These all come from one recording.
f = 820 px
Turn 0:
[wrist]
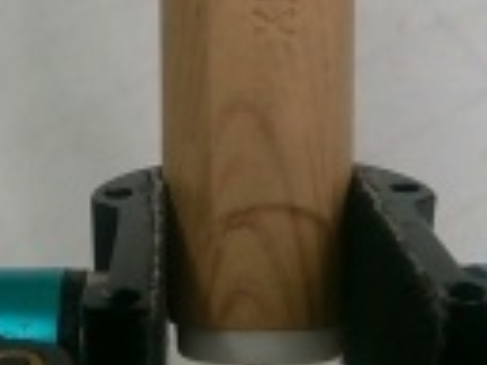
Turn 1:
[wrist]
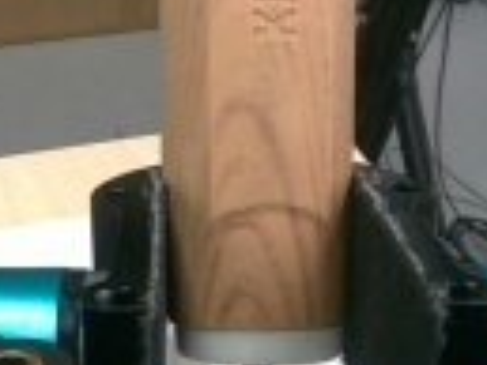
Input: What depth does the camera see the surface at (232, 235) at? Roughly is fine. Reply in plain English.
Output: Depth: 4 inches.
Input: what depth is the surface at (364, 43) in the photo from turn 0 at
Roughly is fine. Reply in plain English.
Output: That's 7 inches.
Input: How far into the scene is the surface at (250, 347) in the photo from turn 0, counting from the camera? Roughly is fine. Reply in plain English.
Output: It's about 4 inches away.
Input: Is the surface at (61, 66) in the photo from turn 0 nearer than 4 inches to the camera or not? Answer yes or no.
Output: No.
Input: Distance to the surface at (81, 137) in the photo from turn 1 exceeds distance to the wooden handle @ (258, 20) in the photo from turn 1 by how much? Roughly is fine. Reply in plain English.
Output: 62 inches farther.
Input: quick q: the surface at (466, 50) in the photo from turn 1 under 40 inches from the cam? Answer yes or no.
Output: No.
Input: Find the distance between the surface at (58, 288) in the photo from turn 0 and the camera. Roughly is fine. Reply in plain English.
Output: The camera is 3 inches from the surface at (58, 288) in the photo from turn 0.
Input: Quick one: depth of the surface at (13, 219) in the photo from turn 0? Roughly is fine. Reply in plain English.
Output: The depth is 6 inches.
